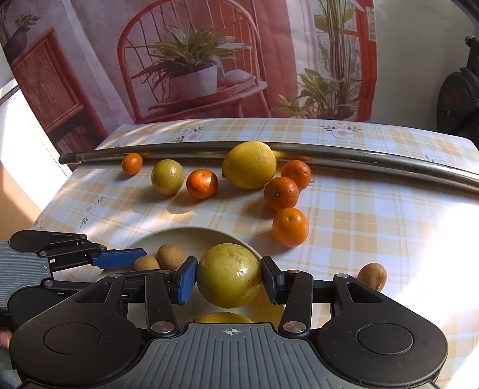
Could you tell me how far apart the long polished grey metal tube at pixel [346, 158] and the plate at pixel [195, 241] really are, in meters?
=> 0.204 m
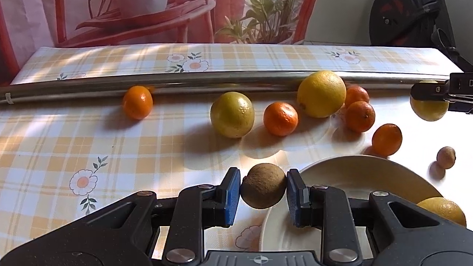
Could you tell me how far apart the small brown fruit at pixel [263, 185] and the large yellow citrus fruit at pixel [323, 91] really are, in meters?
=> 0.194 m
